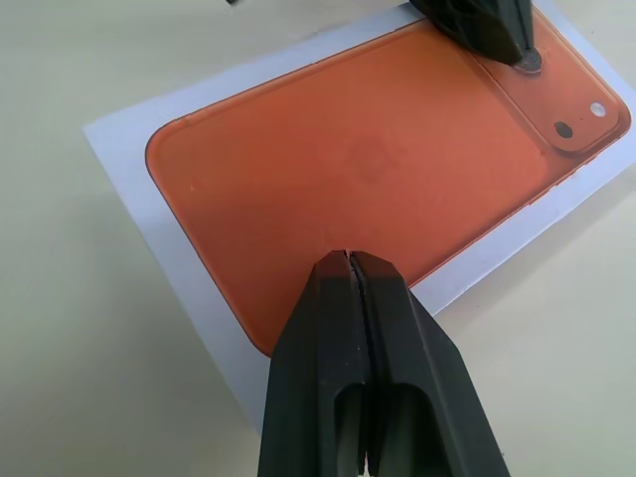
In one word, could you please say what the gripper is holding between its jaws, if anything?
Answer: Nothing
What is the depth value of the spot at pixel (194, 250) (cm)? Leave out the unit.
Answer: 9.8
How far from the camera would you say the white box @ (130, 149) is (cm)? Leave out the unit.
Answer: 10.4
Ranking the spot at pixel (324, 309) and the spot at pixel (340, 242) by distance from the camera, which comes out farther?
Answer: spot at pixel (340, 242)
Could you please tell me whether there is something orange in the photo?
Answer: Yes, there is.
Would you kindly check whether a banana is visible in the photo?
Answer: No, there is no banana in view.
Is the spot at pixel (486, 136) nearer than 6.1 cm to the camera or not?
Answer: No.
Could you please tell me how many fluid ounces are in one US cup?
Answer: There are 8 US fluid ounces in one US cup.
